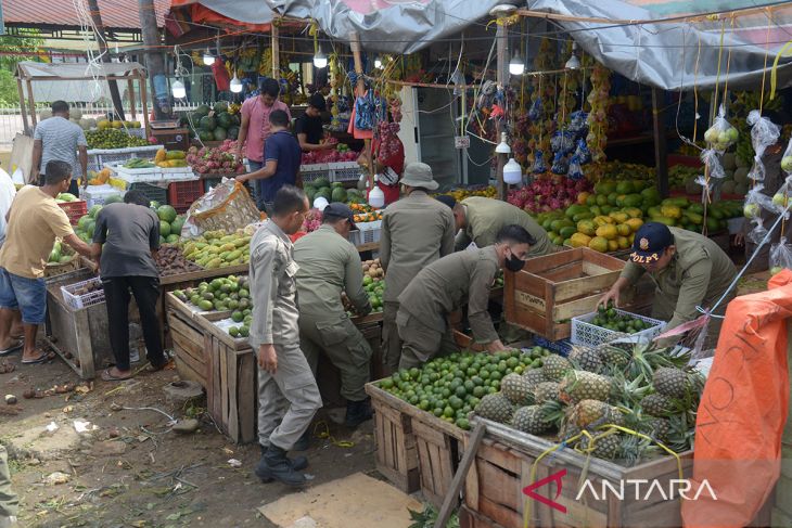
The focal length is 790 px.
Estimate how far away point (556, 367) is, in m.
4.60
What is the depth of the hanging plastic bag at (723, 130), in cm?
552.3
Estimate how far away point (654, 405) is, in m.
4.09
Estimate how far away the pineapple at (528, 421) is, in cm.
416.4
